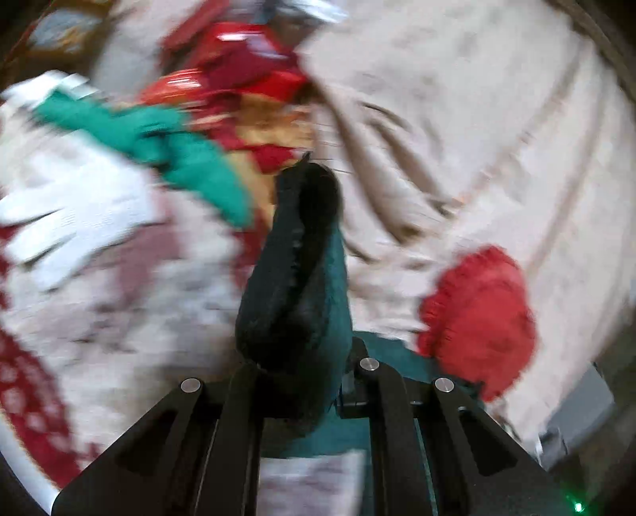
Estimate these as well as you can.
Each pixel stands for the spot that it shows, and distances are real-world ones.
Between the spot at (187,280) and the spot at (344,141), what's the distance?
42.3 cm
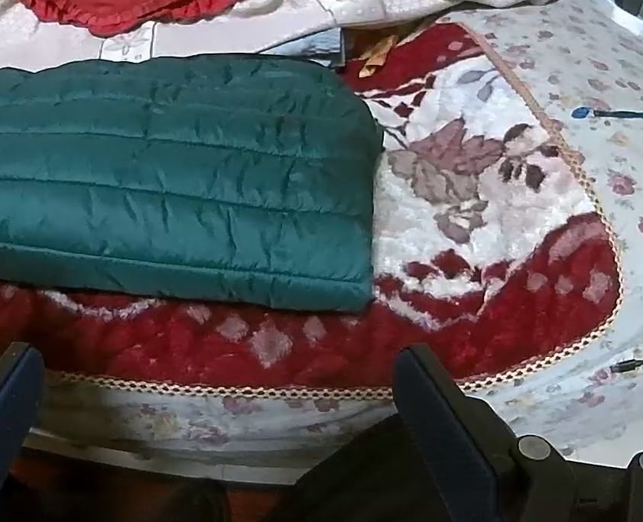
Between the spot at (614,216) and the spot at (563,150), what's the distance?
7.8 cm
